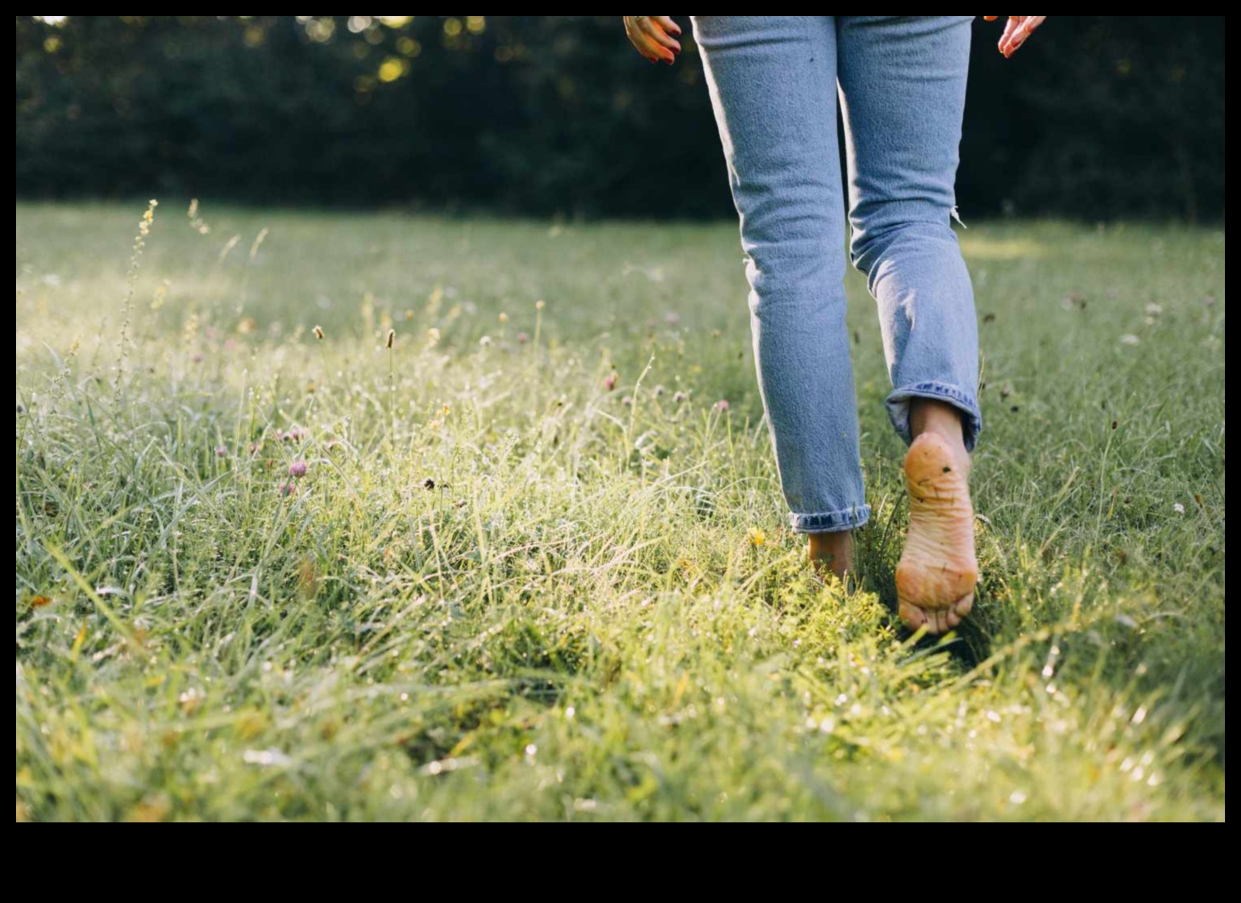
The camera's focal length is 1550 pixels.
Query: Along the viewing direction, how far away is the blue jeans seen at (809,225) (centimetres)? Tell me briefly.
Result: Measured from the camera, the blue jeans seen at (809,225) is 185.8 cm away.
